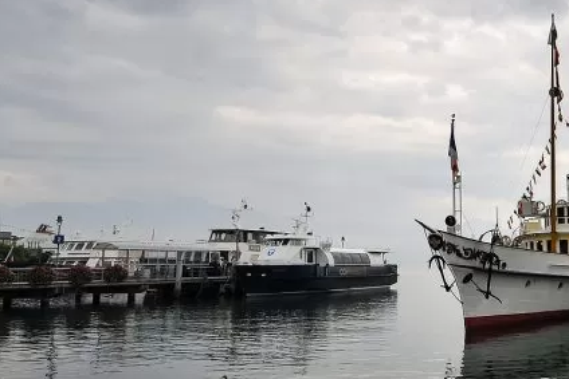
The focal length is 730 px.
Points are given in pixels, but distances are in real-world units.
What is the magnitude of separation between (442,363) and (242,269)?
4546 cm

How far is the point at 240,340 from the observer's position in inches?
1462

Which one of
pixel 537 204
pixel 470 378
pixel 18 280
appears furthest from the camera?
pixel 18 280

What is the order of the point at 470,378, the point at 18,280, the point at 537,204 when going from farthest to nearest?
the point at 18,280 > the point at 537,204 > the point at 470,378

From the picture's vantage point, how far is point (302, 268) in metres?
76.4

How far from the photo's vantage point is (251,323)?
4712cm

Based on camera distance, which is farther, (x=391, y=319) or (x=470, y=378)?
(x=391, y=319)

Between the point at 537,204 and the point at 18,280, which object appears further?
the point at 18,280

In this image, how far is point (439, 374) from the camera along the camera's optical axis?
25059 millimetres

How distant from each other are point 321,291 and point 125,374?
55277 mm

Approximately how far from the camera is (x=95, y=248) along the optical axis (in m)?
84.6

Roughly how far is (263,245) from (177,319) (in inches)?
1177

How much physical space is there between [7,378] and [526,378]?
16.7m

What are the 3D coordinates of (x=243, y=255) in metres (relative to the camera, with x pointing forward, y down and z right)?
(76.85, 6.74, -3.75)

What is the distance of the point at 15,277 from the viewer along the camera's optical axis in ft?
210

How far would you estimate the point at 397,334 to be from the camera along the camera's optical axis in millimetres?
41518

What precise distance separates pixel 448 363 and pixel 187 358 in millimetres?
10433

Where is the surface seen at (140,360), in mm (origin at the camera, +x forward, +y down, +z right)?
(29966, 6653, -5343)

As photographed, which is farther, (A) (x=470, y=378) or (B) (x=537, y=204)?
(B) (x=537, y=204)

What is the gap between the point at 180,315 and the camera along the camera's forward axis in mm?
54211

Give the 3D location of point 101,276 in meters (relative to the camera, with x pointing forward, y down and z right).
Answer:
(68.11, 7.62, -15.39)

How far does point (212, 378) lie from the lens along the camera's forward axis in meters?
24.9

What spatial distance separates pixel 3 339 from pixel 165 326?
977 cm
